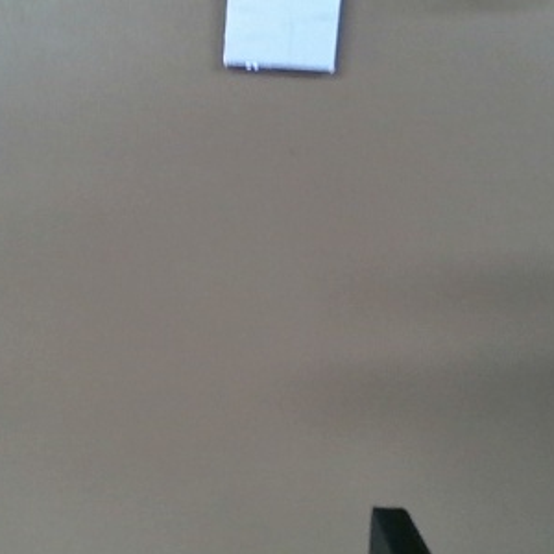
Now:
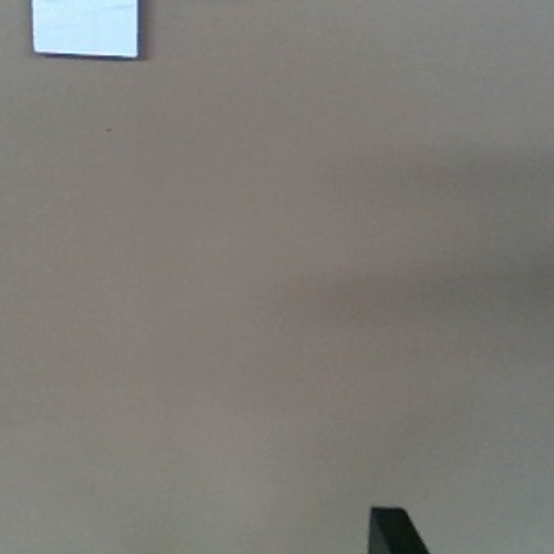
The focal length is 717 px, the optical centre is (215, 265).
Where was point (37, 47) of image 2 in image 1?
[226, 59]
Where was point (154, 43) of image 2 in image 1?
[350, 58]
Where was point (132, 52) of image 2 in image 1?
[327, 66]
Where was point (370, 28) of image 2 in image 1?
out of view
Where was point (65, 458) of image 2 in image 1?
[210, 516]
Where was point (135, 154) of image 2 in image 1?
[320, 177]
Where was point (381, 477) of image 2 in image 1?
out of view
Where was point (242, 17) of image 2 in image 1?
[448, 32]
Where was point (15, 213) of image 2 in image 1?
[184, 237]
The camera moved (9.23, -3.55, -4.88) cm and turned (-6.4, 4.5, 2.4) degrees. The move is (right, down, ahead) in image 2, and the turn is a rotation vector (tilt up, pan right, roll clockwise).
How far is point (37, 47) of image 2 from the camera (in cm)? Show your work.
In image 1: (226, 59)
Lens distortion: small
Corrected for the turn = (226, 59) rotated by (6.4, -4.5, -2.4) degrees = (158, -31)
Disparity in x = 158 - 37 = 121 px
Pixels from centre = 158 - 215 = -57 px
Depth = (focal length * move right - pixels from centre * move ahead) / disparity = (717 * 9.23 - (-57) * (-4.88)) / 121 = (6617.91 - 278.16) / 121 = 6339.75 / 121 = 52.4 cm
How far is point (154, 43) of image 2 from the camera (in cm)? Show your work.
In image 1: (350, 58)
Lens distortion: small
Corrected for the turn = (350, 58) rotated by (6.4, -4.5, -2.4) degrees = (286, -34)
Disparity in x = 286 - 154 = 132 px
Pixels from centre = 286 - 215 = 71 px
Depth = (focal length * move right - pixels from centre * move ahead) / disparity = (717 * 9.23 - 71 * (-4.88)) / 132 = (6617.91 - (-346.48)) / 132 = 6964.39 / 132 = 52.8 cm
